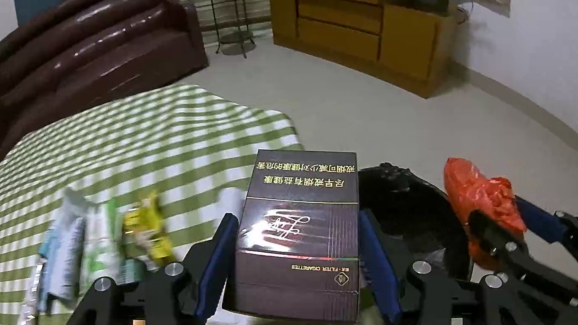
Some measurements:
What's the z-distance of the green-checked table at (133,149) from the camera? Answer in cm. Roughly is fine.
Its depth is about 26 centimeters.

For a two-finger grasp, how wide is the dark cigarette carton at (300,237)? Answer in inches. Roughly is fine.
2 inches or so.

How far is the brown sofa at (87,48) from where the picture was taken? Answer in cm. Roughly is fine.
136 centimeters.

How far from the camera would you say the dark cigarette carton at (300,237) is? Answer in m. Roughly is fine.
The depth is 0.10 meters.

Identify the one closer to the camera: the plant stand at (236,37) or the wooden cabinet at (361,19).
The wooden cabinet, by the look of it.

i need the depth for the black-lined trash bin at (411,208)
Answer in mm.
Roughly 341 millimeters.

